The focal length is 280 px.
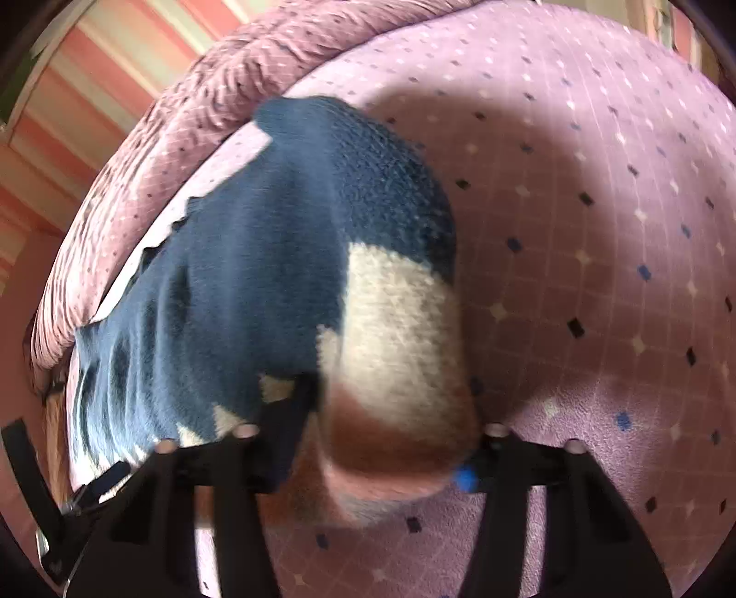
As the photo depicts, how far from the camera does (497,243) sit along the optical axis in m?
0.13

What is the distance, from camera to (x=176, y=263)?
189 mm

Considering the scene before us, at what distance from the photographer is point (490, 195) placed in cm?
13.6

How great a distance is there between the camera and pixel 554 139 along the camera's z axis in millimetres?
129

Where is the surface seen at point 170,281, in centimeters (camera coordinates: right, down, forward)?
(-15.3, -1.6, 18.0)

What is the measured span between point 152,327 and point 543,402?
0.857ft

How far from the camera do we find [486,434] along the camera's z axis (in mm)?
75

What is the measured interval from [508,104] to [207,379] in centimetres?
26.8

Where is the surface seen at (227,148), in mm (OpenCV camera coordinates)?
(-229, -248, 369)

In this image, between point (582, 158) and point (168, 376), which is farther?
point (168, 376)

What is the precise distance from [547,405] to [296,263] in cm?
12.2

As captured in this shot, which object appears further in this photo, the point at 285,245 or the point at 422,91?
the point at 422,91

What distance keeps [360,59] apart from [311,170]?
1.064ft

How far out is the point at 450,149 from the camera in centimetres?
16.0

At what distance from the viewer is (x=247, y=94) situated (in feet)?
1.17

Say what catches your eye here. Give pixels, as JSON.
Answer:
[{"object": "striped pink wall", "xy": [69, 115]}]

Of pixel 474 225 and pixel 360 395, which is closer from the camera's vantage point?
pixel 360 395

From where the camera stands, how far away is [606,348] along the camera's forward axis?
87 mm
